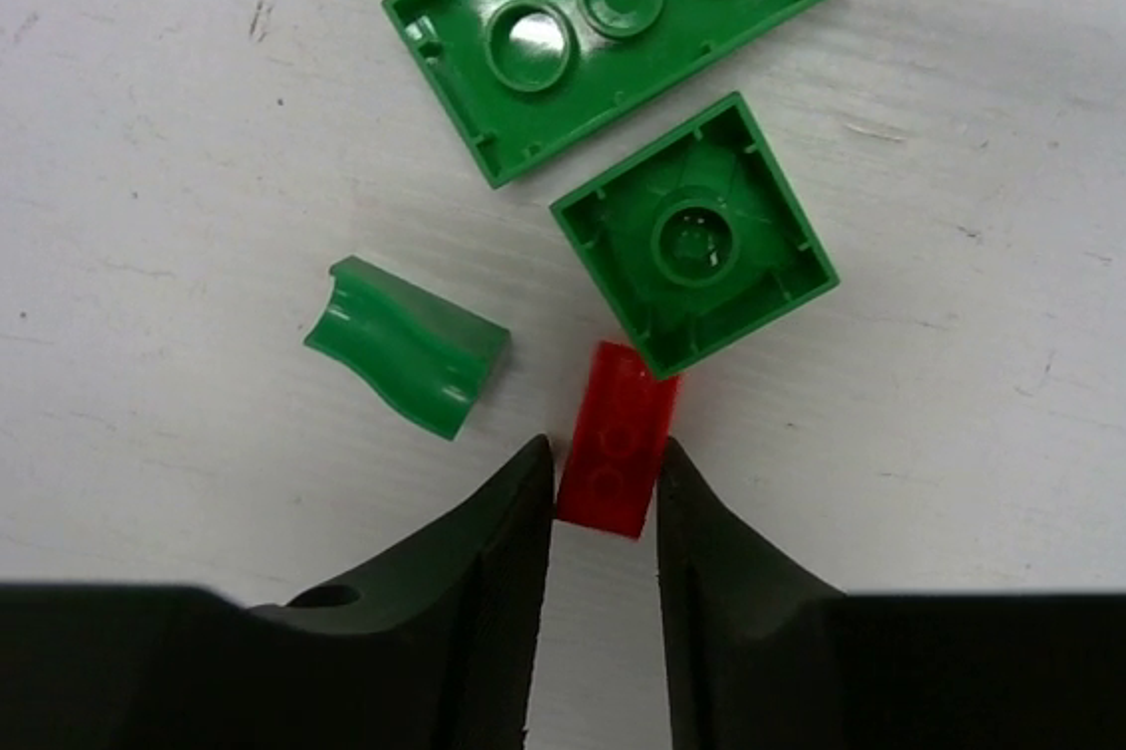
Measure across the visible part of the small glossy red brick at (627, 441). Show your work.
Physical span ~ 1.7 cm
Edges: (574, 427), (664, 451)
Apparent span = sqrt((664 - 574)**2 + (451 - 427)**2) = 93 px
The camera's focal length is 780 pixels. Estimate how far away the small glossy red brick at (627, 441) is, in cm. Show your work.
Depth = focal length * physical span / apparent span = 780 * 1.7 / 93 = 14.3 cm
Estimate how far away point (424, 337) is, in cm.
13.2
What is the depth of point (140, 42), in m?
0.129
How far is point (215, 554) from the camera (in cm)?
16.2
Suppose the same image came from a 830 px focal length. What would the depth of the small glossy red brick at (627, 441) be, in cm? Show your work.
Depth = focal length * physical span / apparent span = 830 * 1.7 / 93 = 15.2 cm
